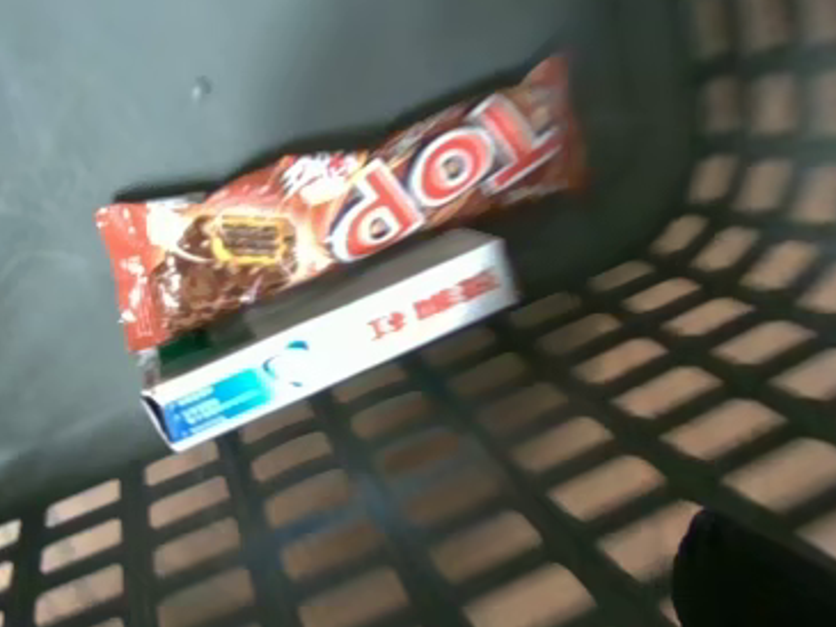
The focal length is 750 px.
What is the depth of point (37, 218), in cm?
25.9
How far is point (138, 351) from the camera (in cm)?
27.1
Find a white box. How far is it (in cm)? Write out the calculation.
Location: (440, 284)
Edge pixels: (149, 412), (505, 254)
Apparent size = sqrt((505 - 149)^2 + (412 - 254)^2) = 389 px
Physical size: about 12.7 cm
Distance = focal length * physical size / apparent size = 750 * 12.7 / 389 = 24.5 cm
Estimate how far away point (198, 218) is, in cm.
25.4
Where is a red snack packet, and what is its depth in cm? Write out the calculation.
Location: (319, 209)
Edge pixels: (116, 281), (576, 127)
Apparent size = sqrt((576 - 116)^2 + (281 - 127)^2) = 485 px
Physical size: about 18.0 cm
Distance = focal length * physical size / apparent size = 750 * 18.0 / 485 = 27.8 cm
